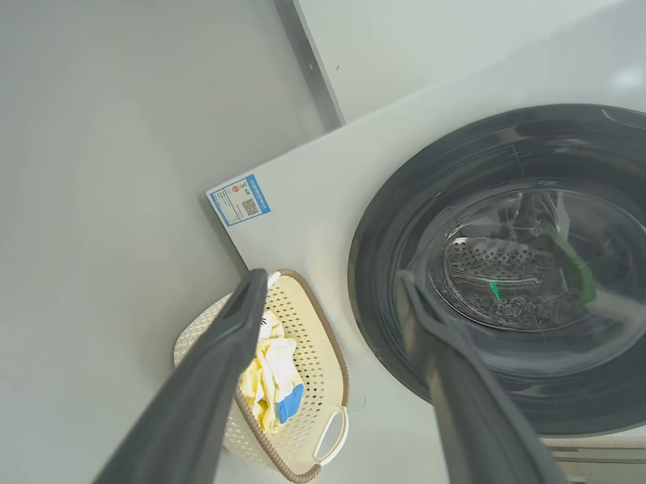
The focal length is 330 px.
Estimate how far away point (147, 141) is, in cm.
54.7
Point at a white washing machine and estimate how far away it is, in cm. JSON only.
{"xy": [568, 163], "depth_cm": 36.6}
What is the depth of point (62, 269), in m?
0.400
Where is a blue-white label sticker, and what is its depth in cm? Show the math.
Pixel: (239, 199)
Opposite edges: (231, 184), (247, 218)
Size in the image = sqrt((247 - 231)**2 + (218 - 184)**2) = 38 px
Real size ~ 6.4 cm
Depth = focal length * real size / size in the image = 330 * 6.4 / 38 = 55.6 cm
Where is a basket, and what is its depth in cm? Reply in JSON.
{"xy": [296, 306], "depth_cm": 60.3}
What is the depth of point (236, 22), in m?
0.844
